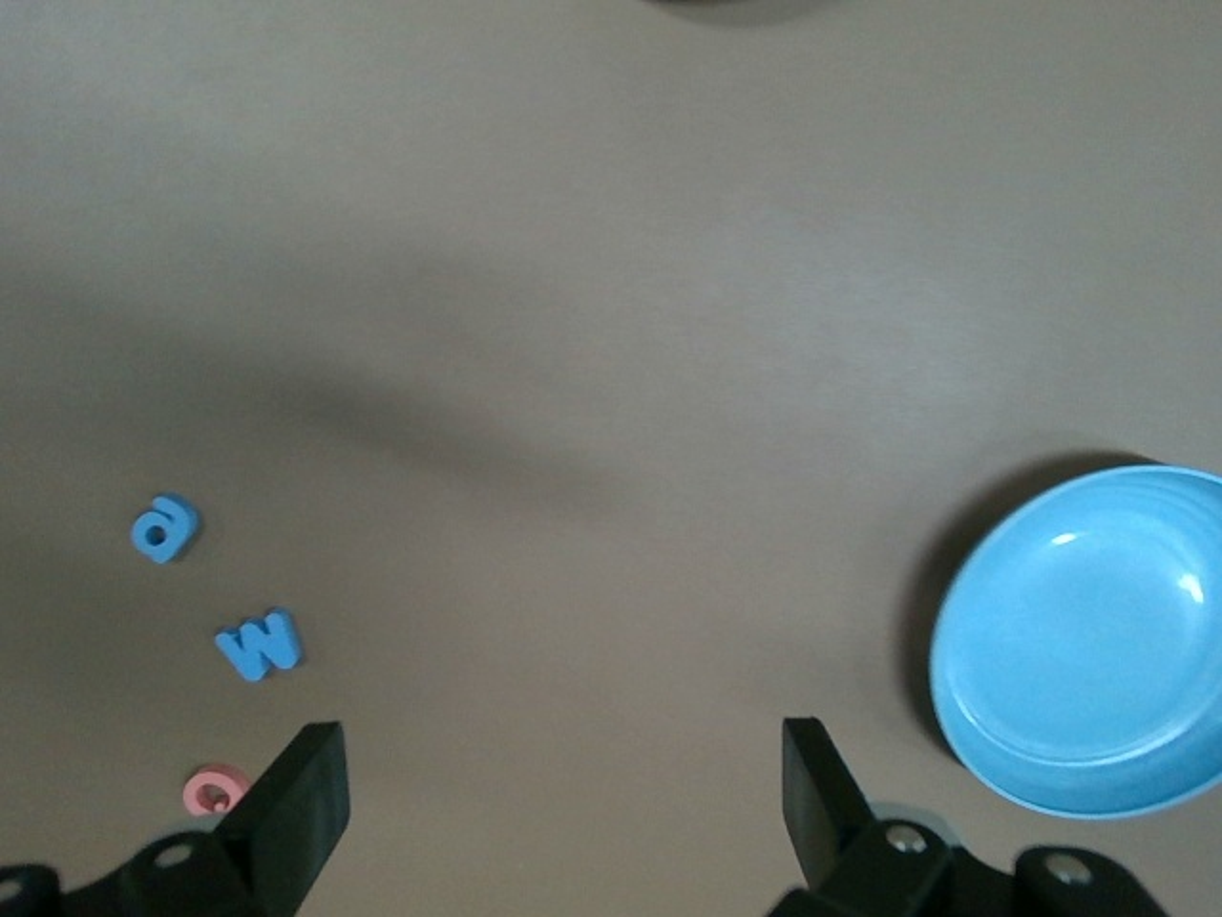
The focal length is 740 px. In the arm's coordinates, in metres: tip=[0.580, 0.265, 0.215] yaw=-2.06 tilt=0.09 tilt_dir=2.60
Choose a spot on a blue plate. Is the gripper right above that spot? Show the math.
Blue plate: at (1075, 667)
Going straight down, the gripper lands at: (592, 488)
Offset right in the picture ≈ 0.266 m
Offset up in the picture ≈ -0.105 m
Picture right, in the arm's axes = (cos(yaw), sin(yaw)) = (cos(-2.06), sin(-2.06)) = (-0.470, -0.883)
Picture up, in the arm's axes = (-sin(yaw), cos(yaw)) = (0.883, -0.470)
Move = offset right × picture right + offset up × picture up = 0.266 × (-0.470, -0.883) + (-0.105) × (0.883, -0.470) = (-0.218, -0.186) m
New position = tip + move = (0.580, 0.265) + (-0.218, -0.186) = (0.362, 0.079) m
Length of the move = √((-0.218)² + (-0.186)²) = 0.287 m
Lined up (within 0.02 m)? 0.287 ≥ 0.02, so no
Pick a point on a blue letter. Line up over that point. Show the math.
Blue letter: at (260, 644)
Going straight down, the gripper lands at: (592, 488)
Offset right in the picture ≈ -0.176 m
Offset up in the picture ≈ -0.081 m
Picture right, in the arm's axes = (cos(yaw), sin(yaw)) = (cos(-2.06), sin(-2.06)) = (-0.470, -0.883)
Picture up, in the arm's axes = (-sin(yaw), cos(yaw)) = (0.883, -0.470)
Move = offset right × picture right + offset up × picture up = -0.176 × (-0.470, -0.883) + (-0.081) × (0.883, -0.470) = (0.011, 0.193) m
New position = tip + move = (0.580, 0.265) + (0.011, 0.193) = (0.591, 0.458) m
Length of the move = √(0.011² + 0.193²) = 0.193 m
Lined up to begin with (within 0.02 m)? 0.193 ≥ 0.02, so no
